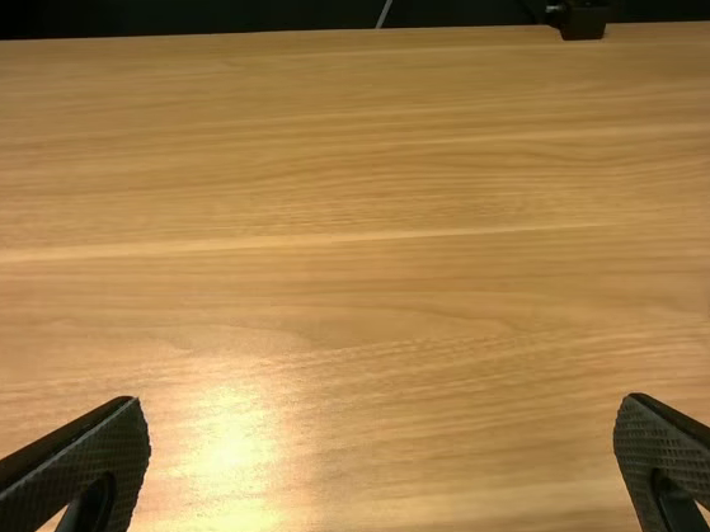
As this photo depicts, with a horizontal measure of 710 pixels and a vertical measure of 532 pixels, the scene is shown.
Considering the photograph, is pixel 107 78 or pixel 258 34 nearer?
pixel 107 78

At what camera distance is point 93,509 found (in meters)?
0.070

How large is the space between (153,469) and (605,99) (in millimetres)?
447

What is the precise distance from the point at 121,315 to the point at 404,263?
159 millimetres

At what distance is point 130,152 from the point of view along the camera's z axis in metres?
0.385

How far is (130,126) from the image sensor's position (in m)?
0.415

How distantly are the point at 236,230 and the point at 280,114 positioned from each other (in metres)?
0.149

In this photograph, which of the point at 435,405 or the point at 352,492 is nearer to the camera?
the point at 352,492

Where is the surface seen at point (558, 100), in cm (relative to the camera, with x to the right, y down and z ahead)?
(18.2, -14.8, 43.2)

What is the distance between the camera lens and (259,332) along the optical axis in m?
0.261

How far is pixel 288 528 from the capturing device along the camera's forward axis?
0.193 m

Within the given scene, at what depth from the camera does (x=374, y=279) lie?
0.285 m

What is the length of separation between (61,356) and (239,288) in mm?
93

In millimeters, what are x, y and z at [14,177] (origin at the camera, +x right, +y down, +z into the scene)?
(-247, -65, 366)

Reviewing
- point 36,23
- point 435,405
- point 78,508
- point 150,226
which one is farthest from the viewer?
point 36,23

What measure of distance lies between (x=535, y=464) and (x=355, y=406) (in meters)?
0.081

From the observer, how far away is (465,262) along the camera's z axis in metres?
0.292

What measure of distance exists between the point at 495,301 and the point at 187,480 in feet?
0.567

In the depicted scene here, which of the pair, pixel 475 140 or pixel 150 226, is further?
pixel 475 140

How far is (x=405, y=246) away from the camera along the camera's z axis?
0.303m

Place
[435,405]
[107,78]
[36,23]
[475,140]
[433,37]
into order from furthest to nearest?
[36,23] → [433,37] → [107,78] → [475,140] → [435,405]

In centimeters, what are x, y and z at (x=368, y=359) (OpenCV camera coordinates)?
(0.7, 4.6, 24.7)

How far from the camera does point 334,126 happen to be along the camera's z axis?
40.7 centimetres
